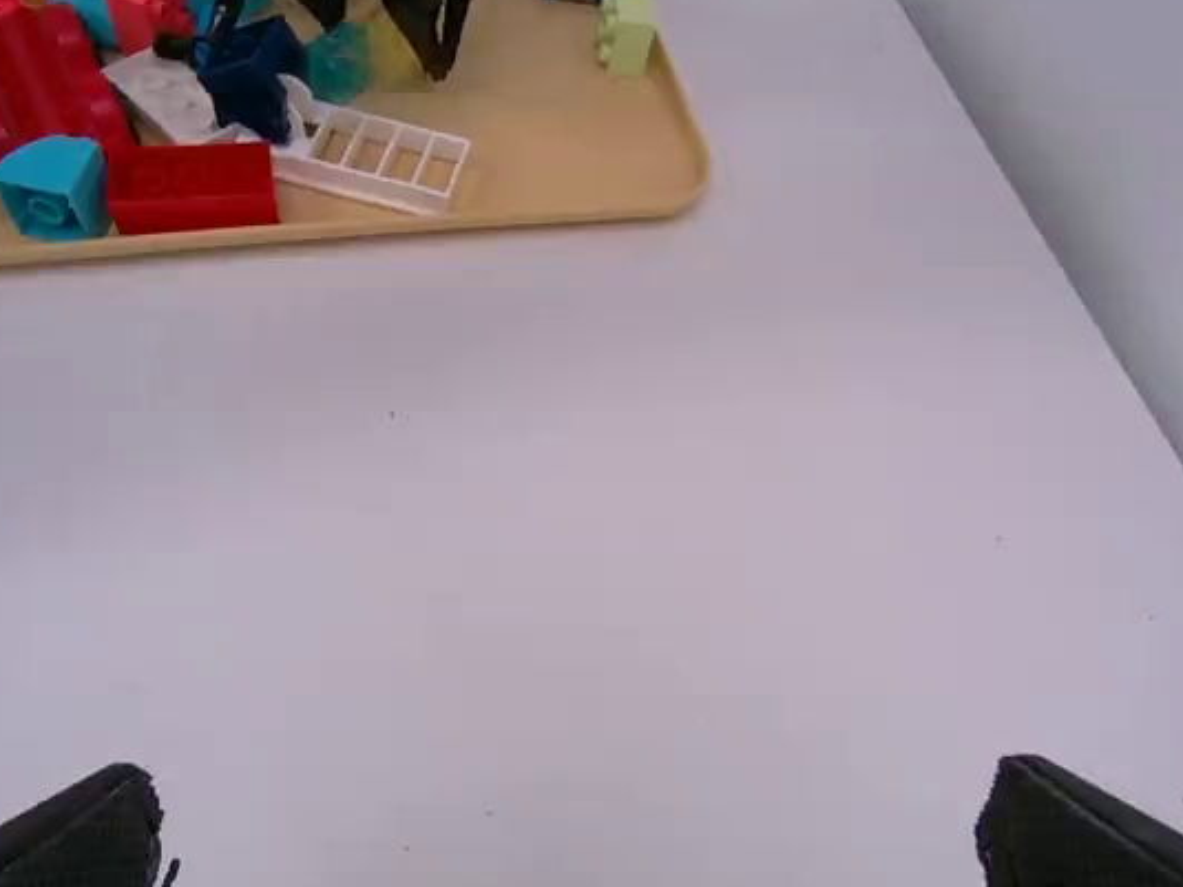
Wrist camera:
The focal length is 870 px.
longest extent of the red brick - 0.064 m
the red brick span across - 0.035 m
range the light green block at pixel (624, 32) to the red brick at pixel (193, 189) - 0.227 m
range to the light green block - 0.434 m
